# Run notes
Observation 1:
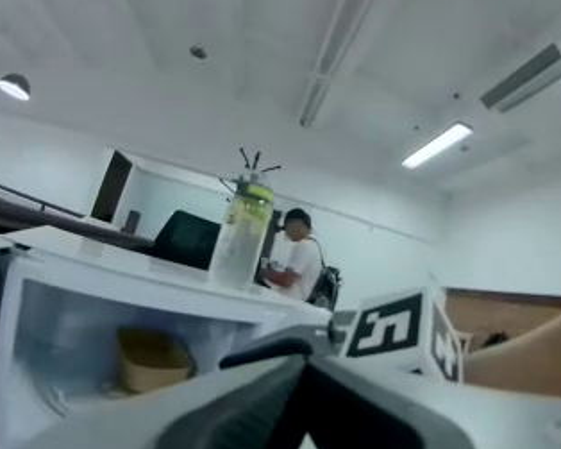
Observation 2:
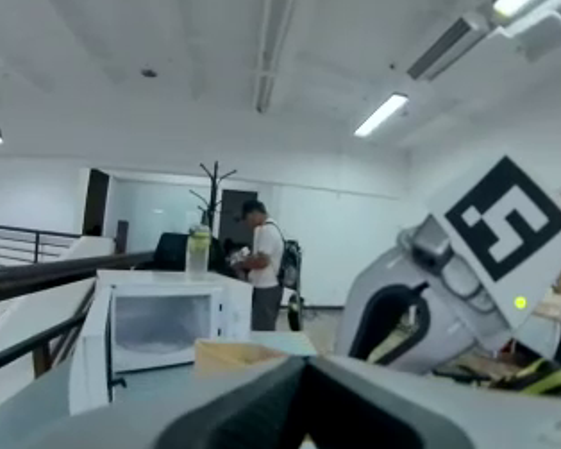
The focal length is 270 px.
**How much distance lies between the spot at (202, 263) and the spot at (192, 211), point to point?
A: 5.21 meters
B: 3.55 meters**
A: 5.21 meters

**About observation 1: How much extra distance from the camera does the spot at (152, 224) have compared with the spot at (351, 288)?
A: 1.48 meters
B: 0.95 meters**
B: 0.95 meters

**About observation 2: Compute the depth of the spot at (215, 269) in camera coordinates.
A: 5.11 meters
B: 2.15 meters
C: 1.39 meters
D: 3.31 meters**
C: 1.39 meters

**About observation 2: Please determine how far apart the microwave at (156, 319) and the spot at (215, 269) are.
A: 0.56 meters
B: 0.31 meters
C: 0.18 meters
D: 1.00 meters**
A: 0.56 meters

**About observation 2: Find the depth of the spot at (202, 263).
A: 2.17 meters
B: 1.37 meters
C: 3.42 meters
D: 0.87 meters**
D: 0.87 meters

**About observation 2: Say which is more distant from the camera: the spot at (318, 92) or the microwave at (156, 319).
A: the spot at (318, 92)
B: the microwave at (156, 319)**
A: the spot at (318, 92)

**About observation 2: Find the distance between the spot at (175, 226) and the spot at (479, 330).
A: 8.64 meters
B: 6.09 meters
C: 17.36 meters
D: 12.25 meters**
B: 6.09 meters

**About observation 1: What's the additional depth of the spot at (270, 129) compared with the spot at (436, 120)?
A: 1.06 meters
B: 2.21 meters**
A: 1.06 meters

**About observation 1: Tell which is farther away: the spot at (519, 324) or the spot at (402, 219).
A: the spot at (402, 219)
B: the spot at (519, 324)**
A: the spot at (402, 219)

